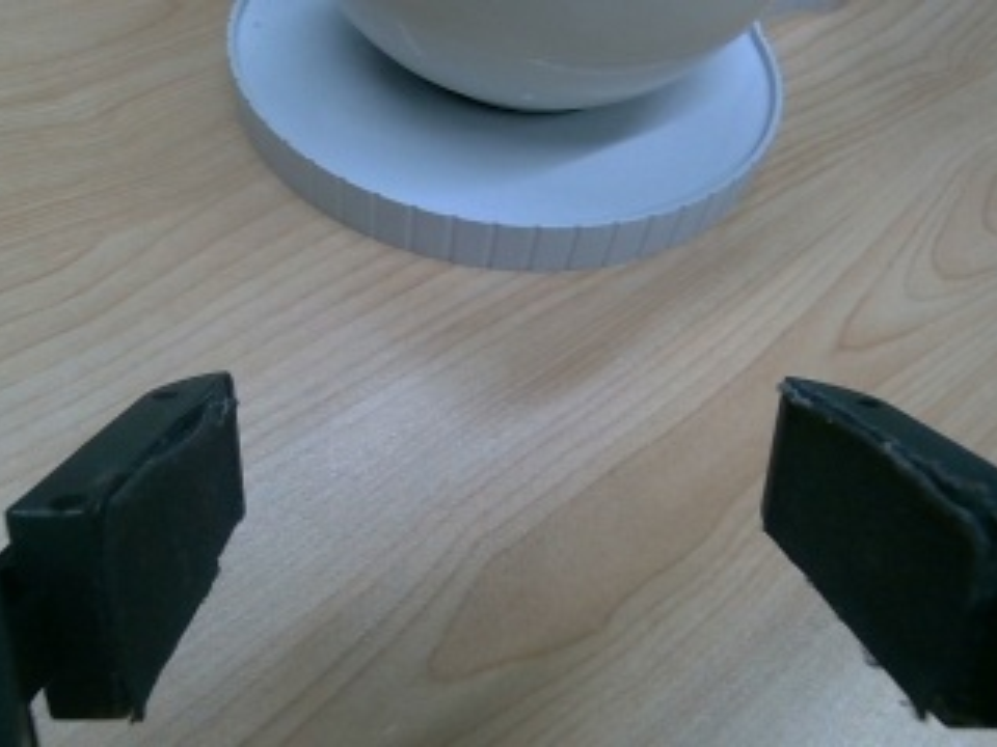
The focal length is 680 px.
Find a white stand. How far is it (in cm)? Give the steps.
Pixel: (512, 172)
Endpoints: (244, 124), (760, 155)
Size in the image = √((760 - 244)² + (155 - 124)²) = 517 px
Physical size ≈ 14.3 cm
Distance from the camera = focal length · physical size / size in the image = 680 · 14.3 / 517 = 18.8 cm
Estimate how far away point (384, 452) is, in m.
0.14
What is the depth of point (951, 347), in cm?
17.2
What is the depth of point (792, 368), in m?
0.17
